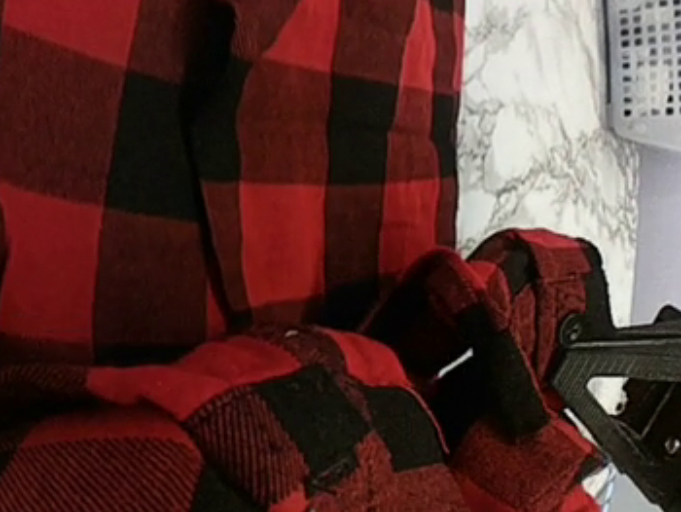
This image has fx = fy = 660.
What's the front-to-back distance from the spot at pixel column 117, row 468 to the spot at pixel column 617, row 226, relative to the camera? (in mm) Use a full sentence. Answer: The depth gap between the spot at pixel column 117, row 468 and the farther spot at pixel column 617, row 226 is 518 mm.
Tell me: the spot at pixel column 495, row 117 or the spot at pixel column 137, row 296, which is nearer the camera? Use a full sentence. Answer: Measured from the camera, the closer of the spot at pixel column 495, row 117 and the spot at pixel column 137, row 296 is the spot at pixel column 137, row 296.
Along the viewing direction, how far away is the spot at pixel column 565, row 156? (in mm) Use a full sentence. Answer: Seen from the camera, the spot at pixel column 565, row 156 lies at a depth of 466 mm.
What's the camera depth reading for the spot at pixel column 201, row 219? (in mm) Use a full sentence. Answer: The spot at pixel column 201, row 219 sits 185 mm from the camera.
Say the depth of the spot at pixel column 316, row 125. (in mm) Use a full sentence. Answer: The distance from the camera to the spot at pixel column 316, row 125 is 213 mm.
